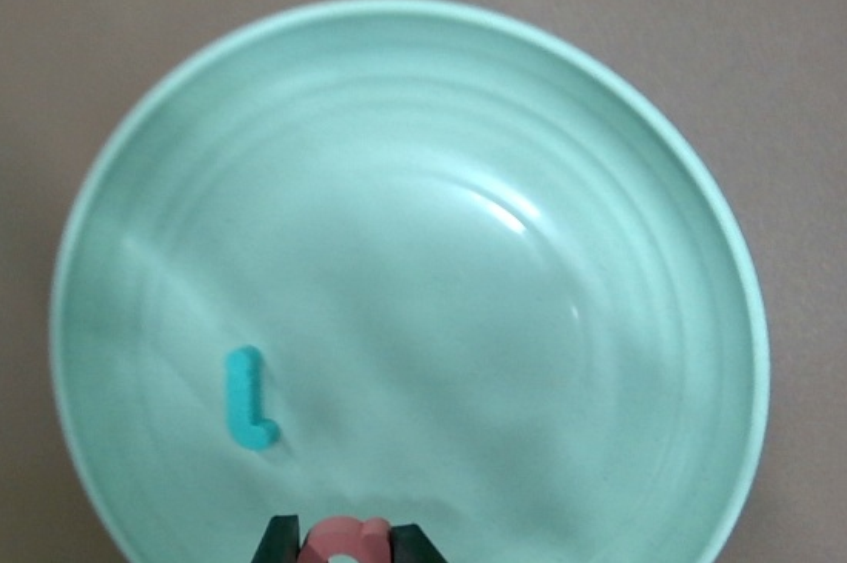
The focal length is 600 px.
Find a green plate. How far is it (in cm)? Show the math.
Location: (482, 268)
Endpoints: (54, 295), (763, 313)
Size in pixels = sqrt((763 - 54)^2 + (313 - 295)^2) = 709 px
True size: about 18.9 cm
Distance from the camera = focal length * true size / size in pixels = 600 * 18.9 / 709 = 16.0 cm
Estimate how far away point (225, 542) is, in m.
0.195
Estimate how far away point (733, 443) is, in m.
0.149
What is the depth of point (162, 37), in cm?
18.1
